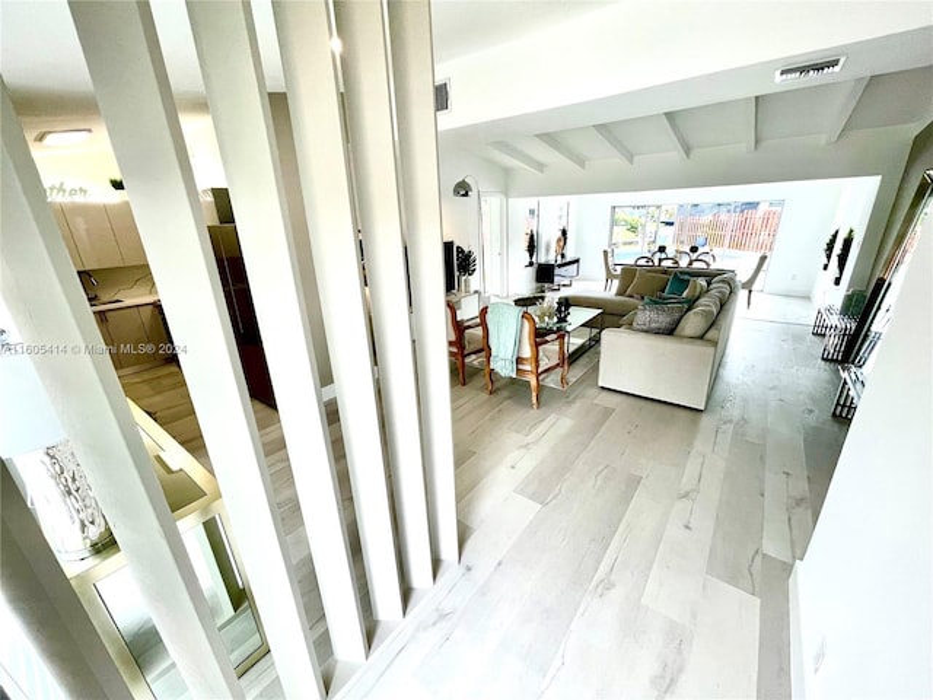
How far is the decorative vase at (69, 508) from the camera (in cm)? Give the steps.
Edge pixels: (38, 450), (89, 557)
Physical span ≈ 31.2 cm
Apparent span = √((89 - 38)² + (557 - 450)²) = 119 px
Focal length ≈ 360 px
Distance from the camera = focal length · physical span / apparent span = 360 · 31.2 / 119 = 94.4 cm
